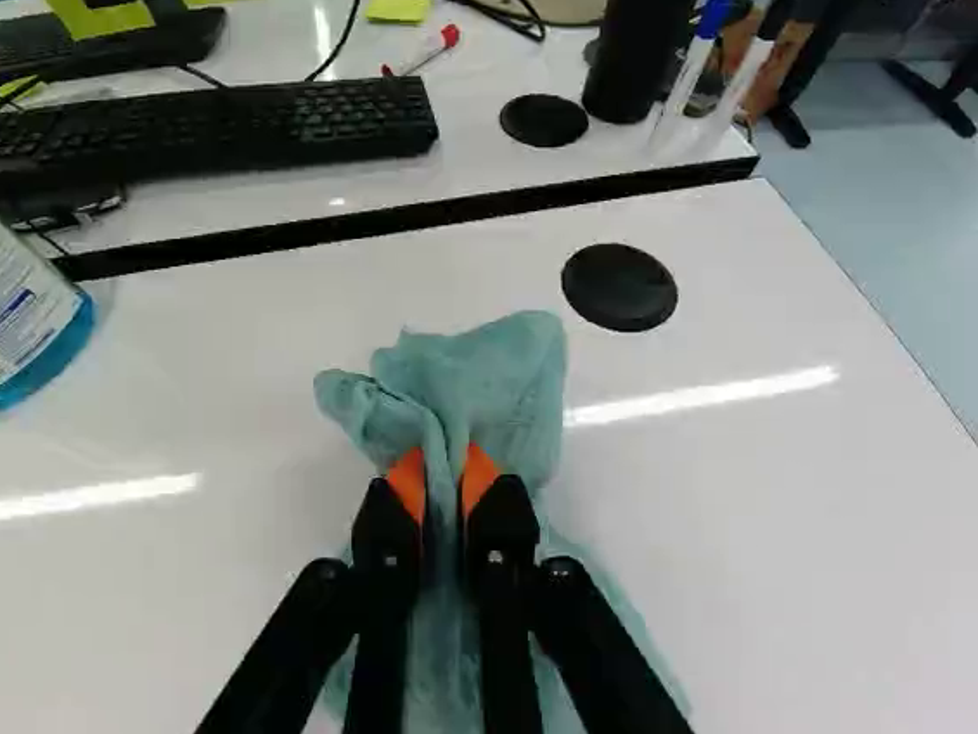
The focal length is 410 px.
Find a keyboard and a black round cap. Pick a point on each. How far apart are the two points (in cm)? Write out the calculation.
Keyboard: at (288, 125), depth ≈ 37.5 cm
Black round cap: at (618, 286), depth ≈ 32.7 cm
Offset across the image ≈ 32.2 cm
Depth offset = 37.5 - 32.7 = 4.8 cm
Distance = √(offset across the image² + depth offset²) = √(32.2² + 4.8²) = 32.6 cm
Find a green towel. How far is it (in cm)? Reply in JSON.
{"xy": [442, 393], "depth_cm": 15.3}
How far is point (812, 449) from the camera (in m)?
0.27
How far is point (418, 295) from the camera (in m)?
0.33
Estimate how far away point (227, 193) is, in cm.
37.6
